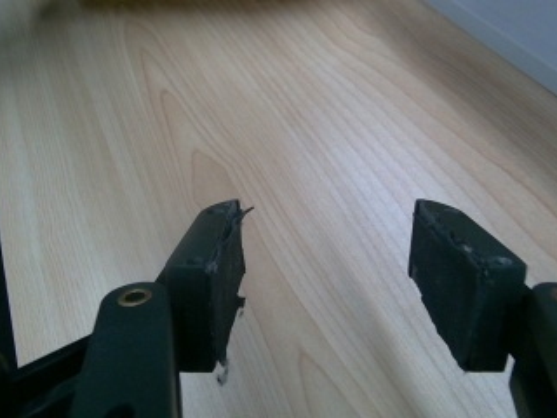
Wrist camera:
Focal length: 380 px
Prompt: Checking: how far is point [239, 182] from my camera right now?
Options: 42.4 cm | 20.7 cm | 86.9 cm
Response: 20.7 cm

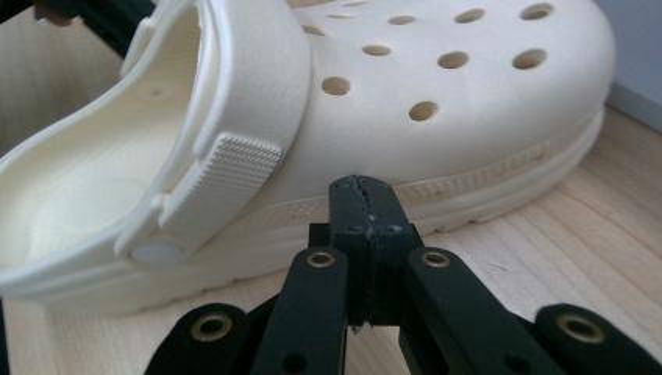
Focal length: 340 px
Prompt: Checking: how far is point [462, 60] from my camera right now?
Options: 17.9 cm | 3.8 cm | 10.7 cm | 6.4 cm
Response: 10.7 cm

